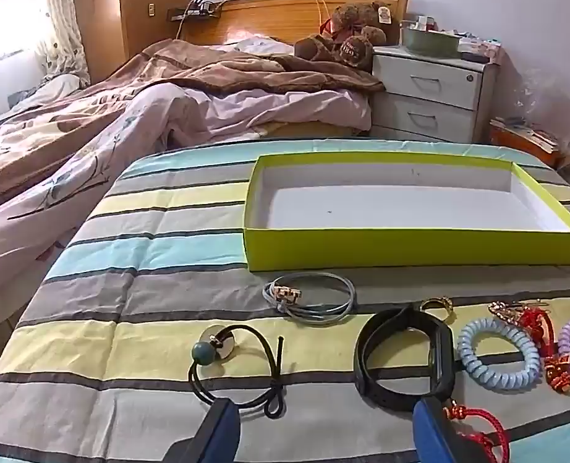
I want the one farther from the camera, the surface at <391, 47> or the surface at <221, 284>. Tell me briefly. The surface at <391, 47> is the farther one.
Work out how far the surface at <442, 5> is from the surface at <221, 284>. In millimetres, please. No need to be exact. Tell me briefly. Roughly 1740mm.
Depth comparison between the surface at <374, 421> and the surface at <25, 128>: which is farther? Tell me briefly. It's the surface at <25, 128>.
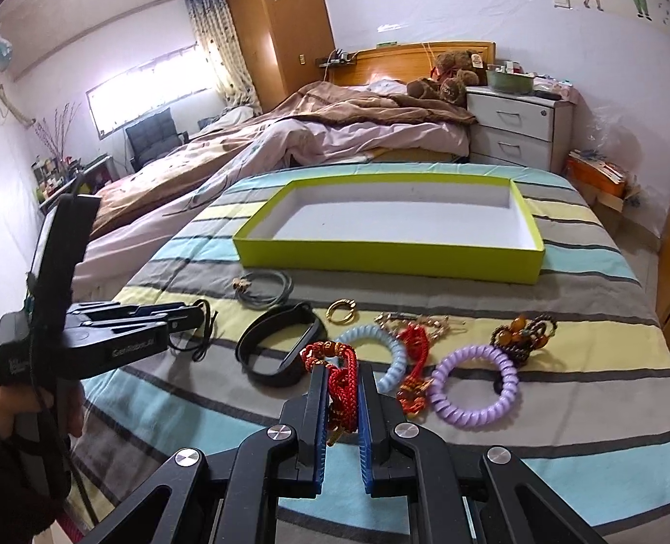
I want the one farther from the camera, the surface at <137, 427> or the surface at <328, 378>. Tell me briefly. The surface at <137, 427> is the farther one.
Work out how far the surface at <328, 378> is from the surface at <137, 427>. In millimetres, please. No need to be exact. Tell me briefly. Roughly 173mm.
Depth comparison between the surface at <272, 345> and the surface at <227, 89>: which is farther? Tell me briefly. It's the surface at <227, 89>.
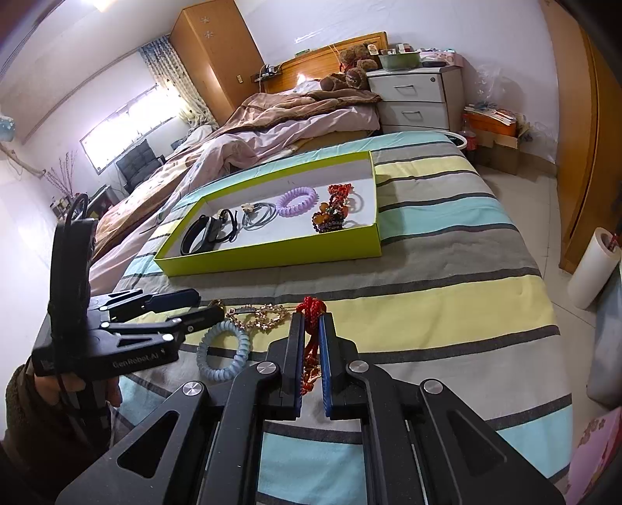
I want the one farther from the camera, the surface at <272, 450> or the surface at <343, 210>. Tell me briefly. The surface at <343, 210> is the farther one.
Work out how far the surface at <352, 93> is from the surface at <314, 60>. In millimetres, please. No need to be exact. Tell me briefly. Roughly 852mm.
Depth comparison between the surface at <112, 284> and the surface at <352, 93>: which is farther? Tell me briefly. It's the surface at <352, 93>.
